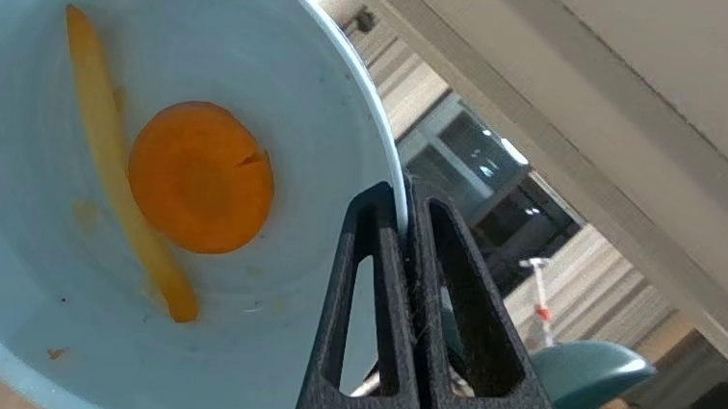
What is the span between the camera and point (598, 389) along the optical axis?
1372 mm

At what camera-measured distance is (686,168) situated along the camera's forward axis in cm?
39.6

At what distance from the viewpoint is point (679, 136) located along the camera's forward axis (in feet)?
1.256

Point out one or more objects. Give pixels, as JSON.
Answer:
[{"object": "dish", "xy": [19, 193]}, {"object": "pale yellow strip", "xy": [117, 165]}]

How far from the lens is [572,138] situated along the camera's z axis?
53.0 cm
